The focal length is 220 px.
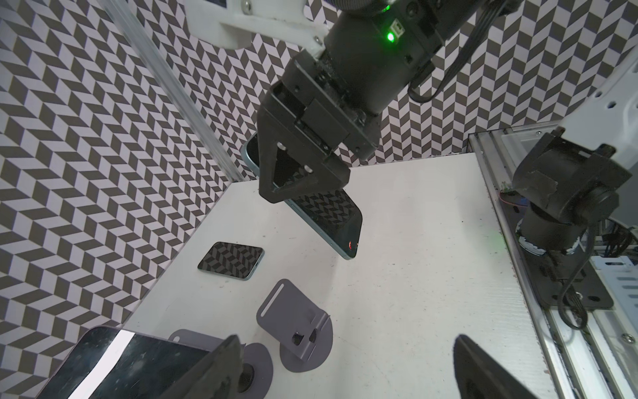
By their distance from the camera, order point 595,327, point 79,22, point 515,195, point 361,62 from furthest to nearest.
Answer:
1. point 79,22
2. point 515,195
3. point 595,327
4. point 361,62

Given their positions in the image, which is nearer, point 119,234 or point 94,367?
point 94,367

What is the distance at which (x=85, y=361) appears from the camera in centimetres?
21.0

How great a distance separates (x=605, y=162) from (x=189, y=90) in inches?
31.17

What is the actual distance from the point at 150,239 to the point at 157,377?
1.320ft

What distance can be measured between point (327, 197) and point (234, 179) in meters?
0.620

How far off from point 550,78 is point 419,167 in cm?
29.4

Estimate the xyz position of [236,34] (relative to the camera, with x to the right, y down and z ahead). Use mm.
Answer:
(-68, -110, 143)

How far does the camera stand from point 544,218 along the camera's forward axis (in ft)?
0.931

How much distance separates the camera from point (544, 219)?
0.283m

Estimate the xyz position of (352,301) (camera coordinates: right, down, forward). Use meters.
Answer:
(0.015, 0.124, 0.352)

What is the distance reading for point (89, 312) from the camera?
0.424 meters

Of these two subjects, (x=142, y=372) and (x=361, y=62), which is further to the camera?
(x=142, y=372)

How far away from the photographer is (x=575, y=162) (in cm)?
22.6

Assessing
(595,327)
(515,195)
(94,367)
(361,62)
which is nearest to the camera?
(361,62)

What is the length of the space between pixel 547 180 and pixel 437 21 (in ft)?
0.734

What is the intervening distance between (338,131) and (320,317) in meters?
0.245

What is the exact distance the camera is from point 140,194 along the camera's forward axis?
50.7cm

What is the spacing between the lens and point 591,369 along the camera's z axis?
0.763 feet

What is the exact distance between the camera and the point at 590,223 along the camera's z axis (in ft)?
0.729

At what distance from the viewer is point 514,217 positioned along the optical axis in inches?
14.38

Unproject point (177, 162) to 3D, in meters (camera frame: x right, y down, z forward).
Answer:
(-0.434, -0.133, 0.585)

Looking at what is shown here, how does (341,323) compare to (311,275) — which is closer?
(341,323)
